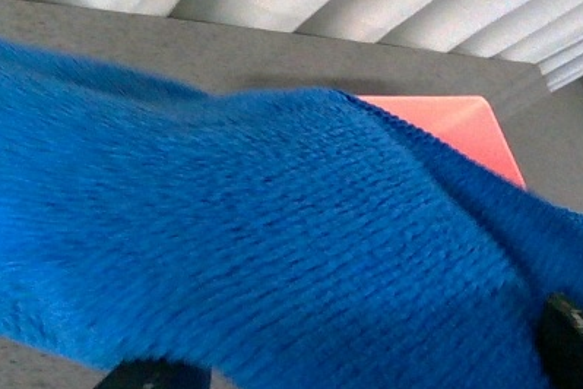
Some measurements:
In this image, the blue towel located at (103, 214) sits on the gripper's left.
